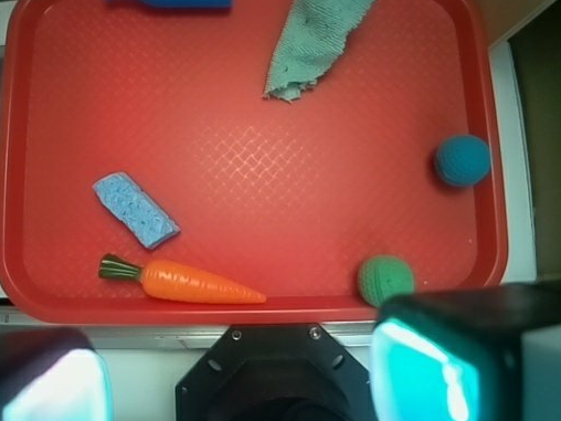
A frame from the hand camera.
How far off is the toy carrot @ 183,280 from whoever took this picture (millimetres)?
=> About 285 millimetres.
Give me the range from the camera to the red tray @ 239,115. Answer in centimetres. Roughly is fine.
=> 32 centimetres from the camera.
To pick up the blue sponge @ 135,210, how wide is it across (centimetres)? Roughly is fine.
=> Close to 3 centimetres.
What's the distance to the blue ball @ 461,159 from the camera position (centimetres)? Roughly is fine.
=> Maybe 29 centimetres.
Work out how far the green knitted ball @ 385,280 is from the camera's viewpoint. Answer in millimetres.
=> 276 millimetres, roughly.
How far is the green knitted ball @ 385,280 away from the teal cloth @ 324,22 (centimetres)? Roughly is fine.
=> 21 centimetres or so.
